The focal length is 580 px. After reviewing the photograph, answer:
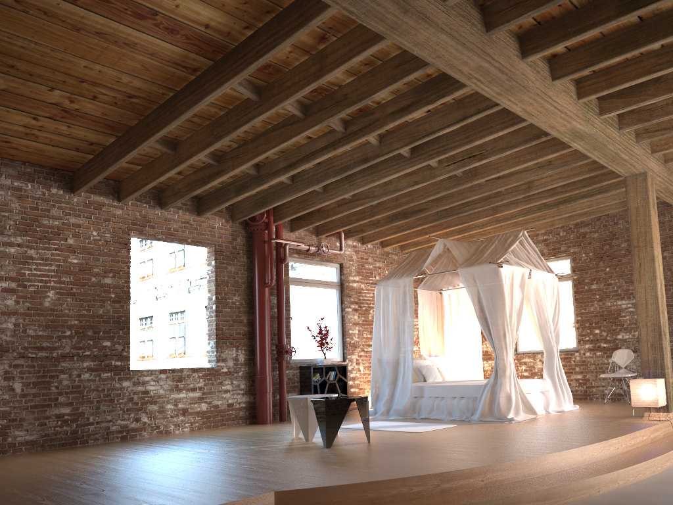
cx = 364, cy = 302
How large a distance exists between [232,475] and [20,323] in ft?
12.3

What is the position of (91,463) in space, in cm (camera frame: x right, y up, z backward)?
(-260, -153, -550)

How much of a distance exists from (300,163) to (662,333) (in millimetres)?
4930

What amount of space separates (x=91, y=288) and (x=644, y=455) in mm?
6565

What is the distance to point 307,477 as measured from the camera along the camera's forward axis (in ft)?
14.2

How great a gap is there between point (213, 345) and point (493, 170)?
185 inches

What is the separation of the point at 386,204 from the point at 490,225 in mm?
2390

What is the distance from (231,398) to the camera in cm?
862

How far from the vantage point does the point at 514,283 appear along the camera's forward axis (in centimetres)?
802

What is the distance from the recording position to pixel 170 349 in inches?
1191

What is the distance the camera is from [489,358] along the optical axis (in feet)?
38.8

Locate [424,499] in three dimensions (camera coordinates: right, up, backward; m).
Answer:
(0.43, -1.42, -4.18)

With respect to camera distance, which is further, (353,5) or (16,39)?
(16,39)

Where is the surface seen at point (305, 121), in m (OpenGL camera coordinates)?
(-0.64, 1.89, -6.06)

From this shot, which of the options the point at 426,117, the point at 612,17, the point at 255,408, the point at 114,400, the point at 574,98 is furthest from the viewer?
the point at 255,408

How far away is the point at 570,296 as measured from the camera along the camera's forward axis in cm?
1081

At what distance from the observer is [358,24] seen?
15.6ft

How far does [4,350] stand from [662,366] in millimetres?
7756

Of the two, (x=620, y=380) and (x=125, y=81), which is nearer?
(x=125, y=81)

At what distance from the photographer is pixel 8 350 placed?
653 cm

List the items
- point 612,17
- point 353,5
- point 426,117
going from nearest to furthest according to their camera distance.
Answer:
point 353,5 → point 612,17 → point 426,117

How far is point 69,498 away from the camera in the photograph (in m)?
3.96

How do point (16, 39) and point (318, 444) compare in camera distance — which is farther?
point (318, 444)
